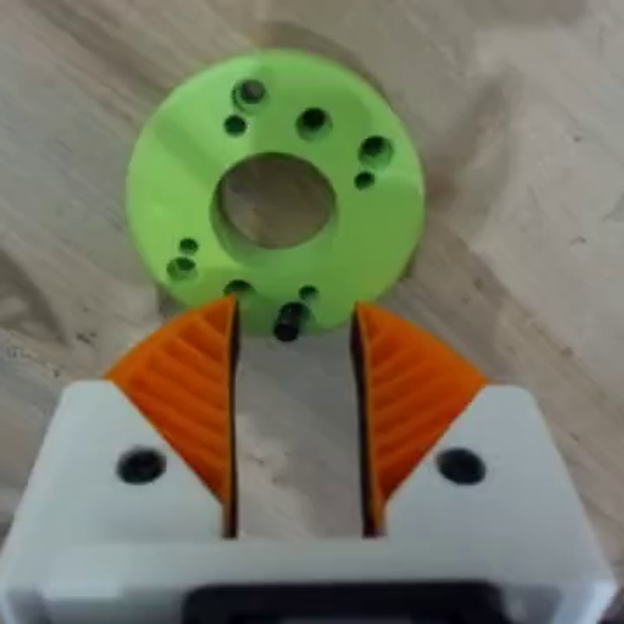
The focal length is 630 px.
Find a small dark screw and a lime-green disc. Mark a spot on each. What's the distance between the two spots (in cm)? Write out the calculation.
Small dark screw: pixel (290, 318), depth ≈ 20.0 cm
Lime-green disc: pixel (274, 103), depth ≈ 17.1 cm
Offset across the image ≈ 5.9 cm
Depth offset = 20.0 - 17.1 = 2.9 cm
Total distance = sqrt(offset across the image^2 + depth offset^2) = sqrt(5.9^2 + 2.9^2) = 6.6 cm
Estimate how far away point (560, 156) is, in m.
0.197
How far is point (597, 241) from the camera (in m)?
0.210
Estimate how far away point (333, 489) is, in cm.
26.6
